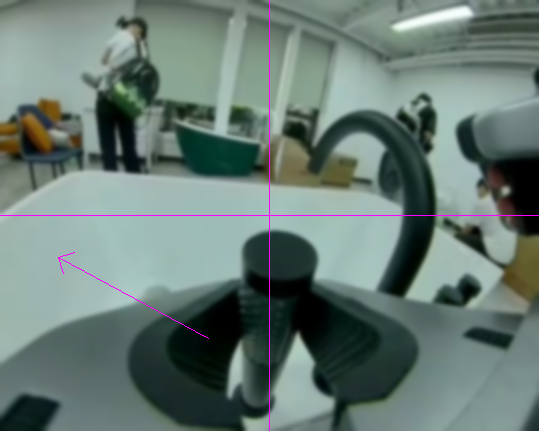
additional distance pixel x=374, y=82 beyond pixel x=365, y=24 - 91 centimeters
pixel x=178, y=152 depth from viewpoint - 261 centimeters
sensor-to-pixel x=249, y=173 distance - 261 centimeters
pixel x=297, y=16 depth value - 208 centimeters
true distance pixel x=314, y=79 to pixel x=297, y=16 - 108 centimeters
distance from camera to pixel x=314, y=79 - 277 centimeters
